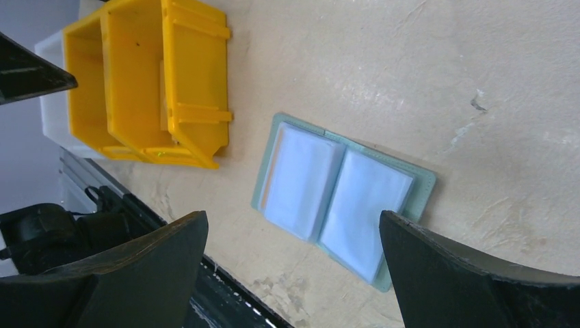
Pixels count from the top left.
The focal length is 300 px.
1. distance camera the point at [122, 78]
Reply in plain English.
As far as I can tell, the point at [122, 78] is 13.1 inches from the camera.
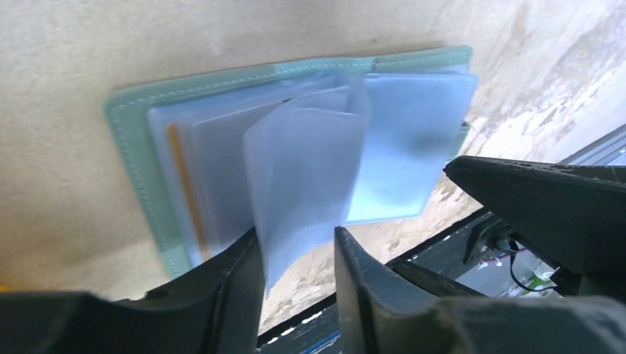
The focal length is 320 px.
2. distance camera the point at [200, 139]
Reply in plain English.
As far as I can tell, the point at [200, 139] is 4.3 inches from the camera.
